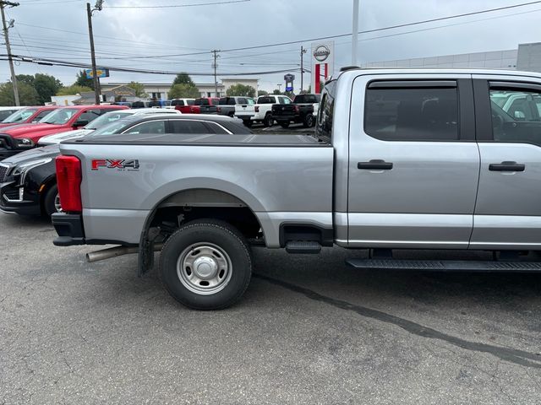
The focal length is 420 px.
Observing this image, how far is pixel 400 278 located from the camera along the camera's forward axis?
4605 millimetres

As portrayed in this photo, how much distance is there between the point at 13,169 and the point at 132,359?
15.7ft

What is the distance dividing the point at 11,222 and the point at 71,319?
4.30 meters

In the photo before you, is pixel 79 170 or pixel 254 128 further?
pixel 254 128

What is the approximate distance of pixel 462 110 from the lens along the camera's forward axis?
140 inches

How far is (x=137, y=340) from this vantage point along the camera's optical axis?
3371mm

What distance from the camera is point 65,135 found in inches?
399

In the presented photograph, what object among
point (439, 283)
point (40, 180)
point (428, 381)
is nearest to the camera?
point (428, 381)

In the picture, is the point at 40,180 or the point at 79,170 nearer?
the point at 79,170

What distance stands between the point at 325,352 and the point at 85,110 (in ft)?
37.5

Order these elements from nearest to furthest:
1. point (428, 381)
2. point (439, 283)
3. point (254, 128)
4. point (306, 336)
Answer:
point (428, 381) → point (306, 336) → point (439, 283) → point (254, 128)

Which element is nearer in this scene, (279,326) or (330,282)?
(279,326)

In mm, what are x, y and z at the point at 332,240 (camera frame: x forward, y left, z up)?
(3688, -540, -334)

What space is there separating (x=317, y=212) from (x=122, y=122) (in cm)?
577

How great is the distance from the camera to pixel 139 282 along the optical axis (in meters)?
4.58

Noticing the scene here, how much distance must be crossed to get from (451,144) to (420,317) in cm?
151

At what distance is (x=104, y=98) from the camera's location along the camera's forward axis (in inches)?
2191

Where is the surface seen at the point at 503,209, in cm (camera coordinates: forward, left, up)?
(355, -195, -6)

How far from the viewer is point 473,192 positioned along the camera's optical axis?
3492 mm

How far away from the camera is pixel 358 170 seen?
3494mm

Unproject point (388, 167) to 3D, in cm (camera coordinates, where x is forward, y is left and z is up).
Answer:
(346, -96, 29)

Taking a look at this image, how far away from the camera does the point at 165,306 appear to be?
397 centimetres

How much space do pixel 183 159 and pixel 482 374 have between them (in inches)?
108
